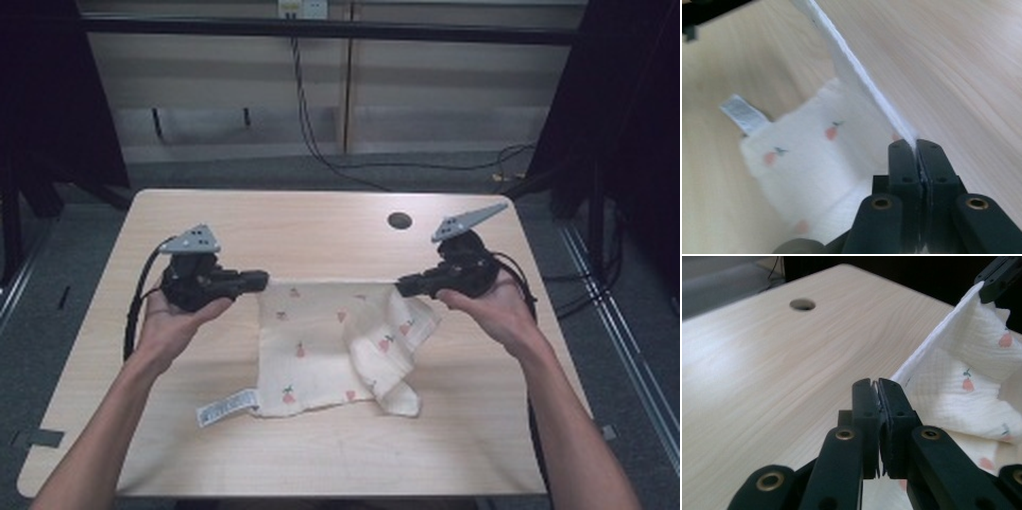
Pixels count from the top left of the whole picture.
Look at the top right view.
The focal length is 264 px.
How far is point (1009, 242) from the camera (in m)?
0.055
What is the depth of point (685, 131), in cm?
34.0
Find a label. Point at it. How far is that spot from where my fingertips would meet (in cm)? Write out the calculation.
Where the fingertips would meet: at (910, 160), depth ≈ 11.2 cm
Label: at (744, 115), depth ≈ 33.7 cm
Forward = object depth - fingertip depth = 33.7 - 11.2 = 22.5 cm
Right of the fingertips ≈ -19.6 cm
Down from the fingertips ≈ -4.4 cm
Distance = √(forward² + right² + down²) = √(22.5² + (-19.6)² + (-4.4)²) = 30.2 cm
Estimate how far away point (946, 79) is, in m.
0.316
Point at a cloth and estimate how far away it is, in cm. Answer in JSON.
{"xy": [816, 150], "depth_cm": 28.8}
